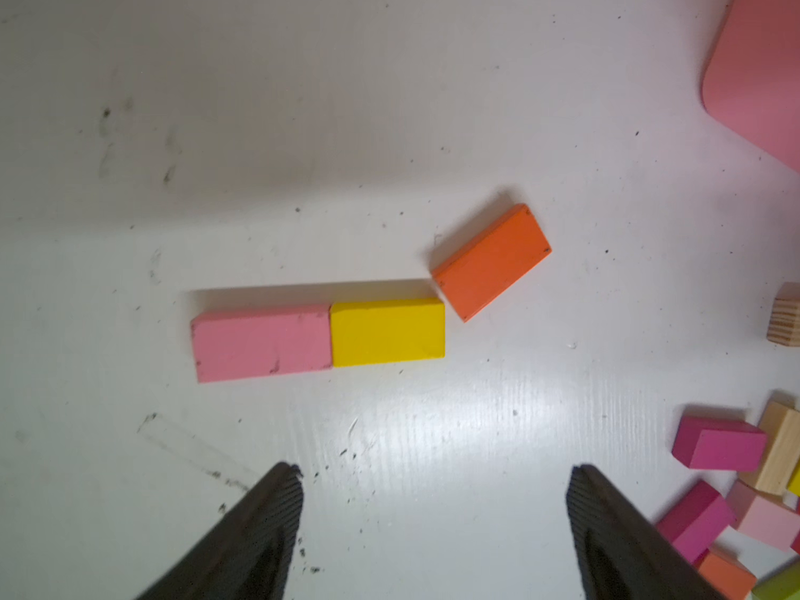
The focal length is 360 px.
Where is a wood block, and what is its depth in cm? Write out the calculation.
Pixel: (497, 258)
Opposite edges: (446, 298), (538, 225)
Size in the image = sqrt((538 - 446)**2 + (298 - 225)**2) = 117 px
Actual size ~ 5.9 cm
Distance = focal length * actual size / size in the image = 360 * 5.9 / 117 = 18.2 cm
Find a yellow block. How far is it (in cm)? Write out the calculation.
Pixel: (394, 331)
Opposite edges: (331, 335), (444, 328)
Size in the image = sqrt((444 - 331)**2 + (335 - 328)**2) = 113 px
Actual size ~ 5.6 cm
Distance = focal length * actual size / size in the image = 360 * 5.6 / 113 = 17.8 cm
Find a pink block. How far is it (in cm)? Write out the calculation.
Pixel: (245, 344)
Opposite edges: (259, 310), (264, 376)
Size in the image = sqrt((264 - 259)**2 + (376 - 310)**2) = 66 px
Actual size ~ 3.0 cm
Distance = focal length * actual size / size in the image = 360 * 3.0 / 66 = 16.4 cm
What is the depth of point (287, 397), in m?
0.19
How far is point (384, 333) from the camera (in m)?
0.18
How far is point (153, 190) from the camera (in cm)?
16.0
